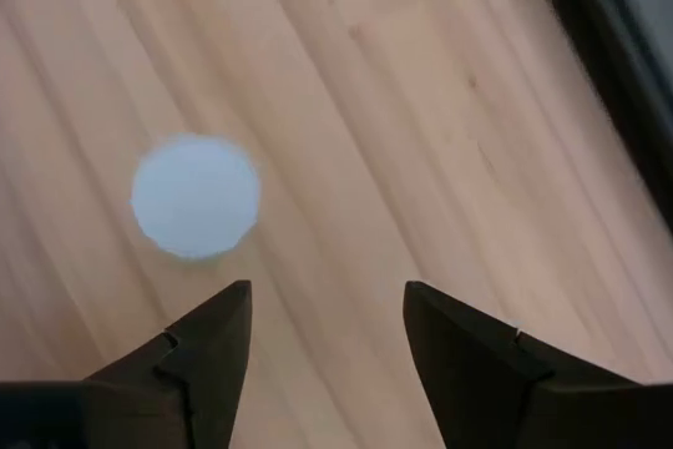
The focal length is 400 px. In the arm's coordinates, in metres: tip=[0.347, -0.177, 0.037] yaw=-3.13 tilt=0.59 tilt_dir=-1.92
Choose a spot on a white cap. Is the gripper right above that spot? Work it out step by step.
White cap: at (196, 197)
Spot straight below the gripper: (296, 298)
Offset right in the image ~ -0.038 m
Offset up in the image ~ 0.020 m
Image right, in the arm's axes = (cos(yaw), sin(yaw)) = (cos(-3.13), sin(-3.13)) = (-1.000, -0.012)
Image up, in the arm's axes = (-sin(yaw), cos(yaw)) = (0.012, -1.000)
Move = offset right * image right + offset up * image up = -0.038 * (-1.000, -0.012) + 0.020 * (0.012, -1.000) = (0.038, -0.020) m
Goal = tip + move = (0.347, -0.177) + (0.038, -0.020) = (0.385, -0.197) m
Distance to move = sqrt(0.038**2 + (-0.020)**2) = 0.043 m
Lined up (within 0.02 m)? 0.043 >= 0.02, so no
